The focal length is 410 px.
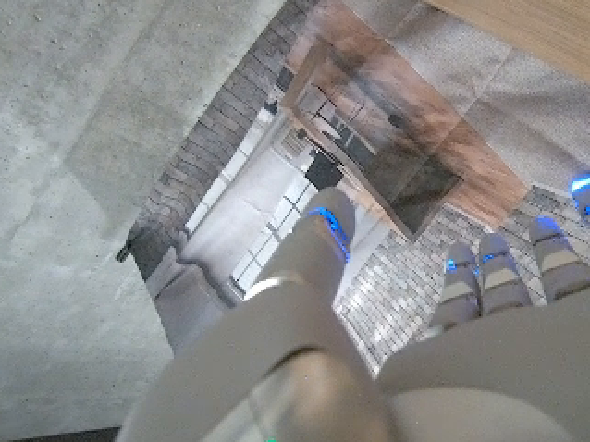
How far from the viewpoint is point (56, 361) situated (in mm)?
1346

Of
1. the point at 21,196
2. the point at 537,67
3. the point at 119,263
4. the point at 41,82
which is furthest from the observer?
the point at 119,263

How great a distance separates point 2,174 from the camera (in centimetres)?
100.7

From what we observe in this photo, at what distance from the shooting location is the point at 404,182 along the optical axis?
0.665m

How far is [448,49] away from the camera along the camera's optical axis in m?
0.651

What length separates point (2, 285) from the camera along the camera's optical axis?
114.1 centimetres

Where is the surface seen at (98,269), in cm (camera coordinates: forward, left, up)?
(122.7, 47.7, -11.0)

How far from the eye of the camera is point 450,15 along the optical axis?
2.153 feet

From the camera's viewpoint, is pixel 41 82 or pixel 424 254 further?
pixel 41 82

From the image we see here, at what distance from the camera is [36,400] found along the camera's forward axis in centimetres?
138.6

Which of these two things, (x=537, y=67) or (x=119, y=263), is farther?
(x=119, y=263)

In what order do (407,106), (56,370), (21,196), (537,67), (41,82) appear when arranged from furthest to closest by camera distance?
(56,370), (21,196), (41,82), (407,106), (537,67)

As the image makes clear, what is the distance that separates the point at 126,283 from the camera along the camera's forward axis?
129.5 cm

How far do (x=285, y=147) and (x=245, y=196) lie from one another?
5.36 inches

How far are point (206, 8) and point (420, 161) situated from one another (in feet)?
2.046

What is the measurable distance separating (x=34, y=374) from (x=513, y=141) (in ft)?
4.438

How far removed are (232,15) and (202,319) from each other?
63.3 centimetres

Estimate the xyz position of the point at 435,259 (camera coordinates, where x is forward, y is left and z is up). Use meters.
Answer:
(0.592, -0.214, -0.055)

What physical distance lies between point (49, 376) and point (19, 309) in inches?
10.18

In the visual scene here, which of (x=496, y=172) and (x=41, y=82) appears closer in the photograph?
(x=496, y=172)

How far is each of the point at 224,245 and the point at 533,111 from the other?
661 mm

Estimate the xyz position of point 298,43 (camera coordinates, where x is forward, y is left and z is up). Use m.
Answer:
(0.923, -0.016, 0.363)

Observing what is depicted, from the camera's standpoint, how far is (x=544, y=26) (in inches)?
17.16
